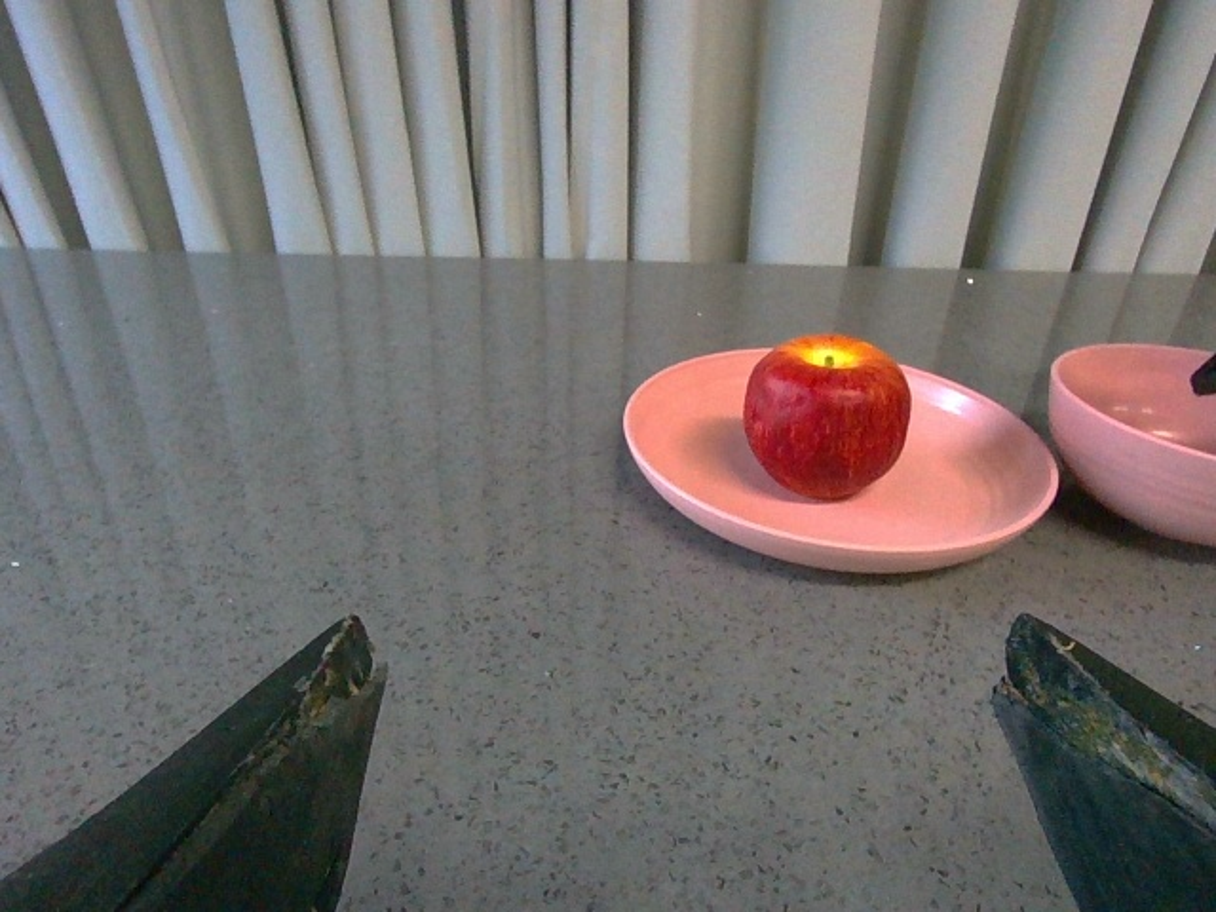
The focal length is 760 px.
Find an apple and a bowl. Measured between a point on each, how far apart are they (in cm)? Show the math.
Apple: pixel (829, 398), depth ≈ 30.7 cm
Bowl: pixel (1116, 437), depth ≈ 30.0 cm
Gap in the image plane ≈ 11.4 cm
Depth gap = 30.7 − 30.0 = 0.7 cm
Straight-line distance = √(gap in the image plane² + depth gap²) = √(11.4² + 0.7²) = 11.4 cm
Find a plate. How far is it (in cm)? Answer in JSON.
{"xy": [973, 479], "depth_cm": 35.5}
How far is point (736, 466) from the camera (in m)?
0.369
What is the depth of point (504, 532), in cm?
32.6
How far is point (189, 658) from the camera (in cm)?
25.8
